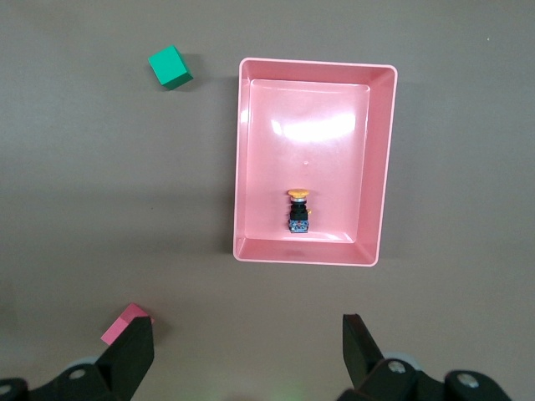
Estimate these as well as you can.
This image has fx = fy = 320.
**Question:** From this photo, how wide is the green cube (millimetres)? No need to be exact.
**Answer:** 51mm

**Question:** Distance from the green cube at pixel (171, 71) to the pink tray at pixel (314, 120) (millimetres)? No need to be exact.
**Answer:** 261mm

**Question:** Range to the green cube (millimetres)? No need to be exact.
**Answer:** 531mm

